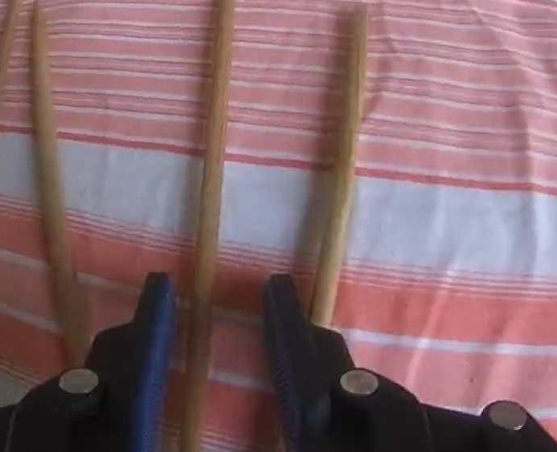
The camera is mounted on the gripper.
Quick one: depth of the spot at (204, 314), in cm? 13.2
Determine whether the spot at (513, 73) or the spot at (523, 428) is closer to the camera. spot at (523, 428)
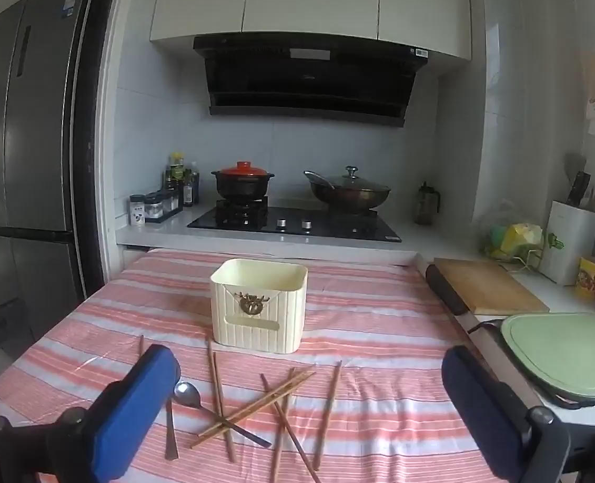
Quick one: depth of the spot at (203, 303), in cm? 70.5
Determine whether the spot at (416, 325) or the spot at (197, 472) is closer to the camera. spot at (197, 472)
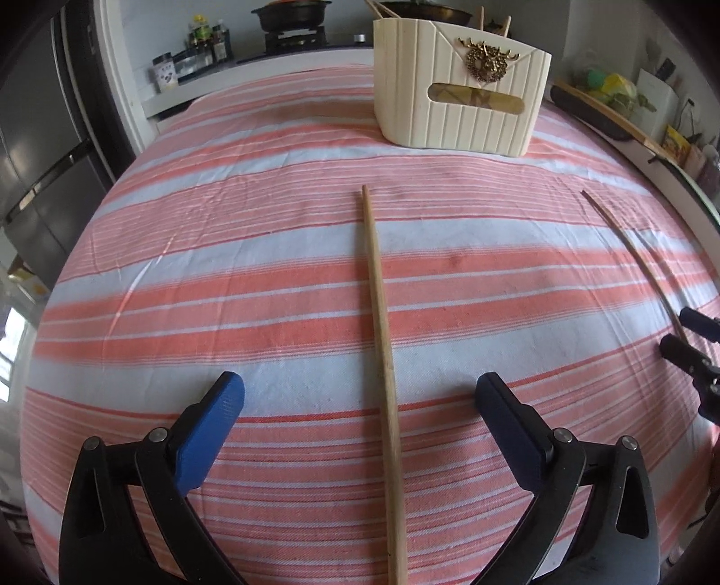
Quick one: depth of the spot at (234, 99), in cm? 38.2
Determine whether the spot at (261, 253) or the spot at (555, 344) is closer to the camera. spot at (555, 344)
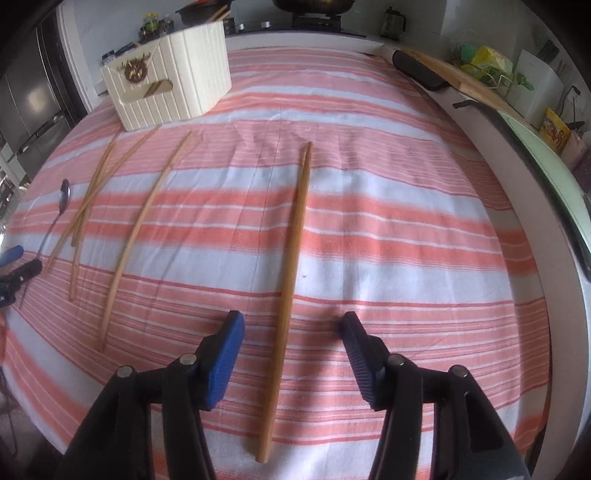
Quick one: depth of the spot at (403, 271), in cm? 13.7
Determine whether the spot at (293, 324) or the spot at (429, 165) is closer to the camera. spot at (293, 324)
